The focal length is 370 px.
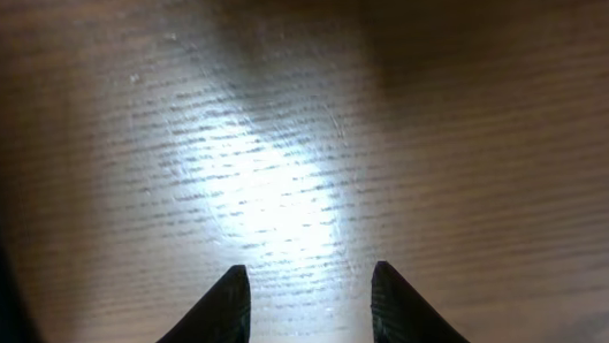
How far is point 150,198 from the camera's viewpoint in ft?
0.434

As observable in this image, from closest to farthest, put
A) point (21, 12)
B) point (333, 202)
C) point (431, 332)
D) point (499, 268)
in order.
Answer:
1. point (431, 332)
2. point (21, 12)
3. point (333, 202)
4. point (499, 268)

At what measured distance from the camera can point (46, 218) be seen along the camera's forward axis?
0.135 meters

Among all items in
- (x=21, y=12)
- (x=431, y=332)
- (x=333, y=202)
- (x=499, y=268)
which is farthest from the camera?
(x=499, y=268)

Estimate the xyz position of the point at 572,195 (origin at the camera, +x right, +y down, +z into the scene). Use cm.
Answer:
(10.1, 0.9, 13.8)

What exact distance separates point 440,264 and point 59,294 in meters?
0.157

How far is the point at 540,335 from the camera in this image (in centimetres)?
18.1

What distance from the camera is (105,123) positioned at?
11.7cm

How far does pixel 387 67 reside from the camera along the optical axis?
111mm

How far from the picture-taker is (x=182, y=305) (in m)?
0.161

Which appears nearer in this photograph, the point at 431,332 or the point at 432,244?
the point at 431,332

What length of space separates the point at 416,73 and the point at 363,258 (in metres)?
0.076

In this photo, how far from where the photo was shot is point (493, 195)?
0.450 feet

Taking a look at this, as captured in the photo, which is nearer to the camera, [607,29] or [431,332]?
[431,332]

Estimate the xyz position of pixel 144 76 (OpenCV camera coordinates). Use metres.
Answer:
(-0.047, -0.028, 0.110)

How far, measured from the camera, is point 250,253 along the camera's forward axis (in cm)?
14.7

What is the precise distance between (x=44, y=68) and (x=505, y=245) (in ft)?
0.569

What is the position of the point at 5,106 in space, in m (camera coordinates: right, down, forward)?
(-0.091, -0.020, 0.113)

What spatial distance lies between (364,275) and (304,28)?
3.98 inches

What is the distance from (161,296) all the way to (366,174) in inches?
3.92

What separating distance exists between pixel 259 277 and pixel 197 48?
0.093 metres

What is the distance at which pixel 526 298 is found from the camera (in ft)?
0.548

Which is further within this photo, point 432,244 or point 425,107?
point 432,244
